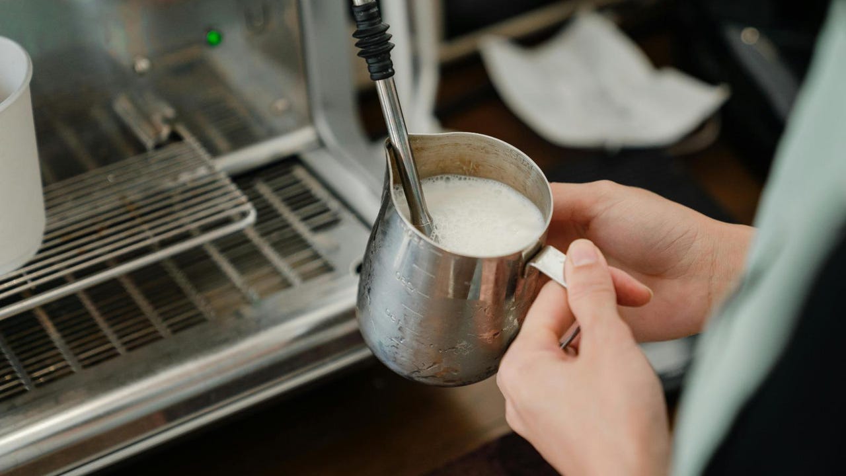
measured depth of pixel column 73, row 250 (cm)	65.1
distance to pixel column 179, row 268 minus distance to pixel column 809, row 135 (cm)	31.6
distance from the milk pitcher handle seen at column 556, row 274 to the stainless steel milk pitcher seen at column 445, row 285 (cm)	4.9
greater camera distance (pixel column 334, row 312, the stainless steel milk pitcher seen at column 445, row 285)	pixel column 334, row 312
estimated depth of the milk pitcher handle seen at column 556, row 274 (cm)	51.8
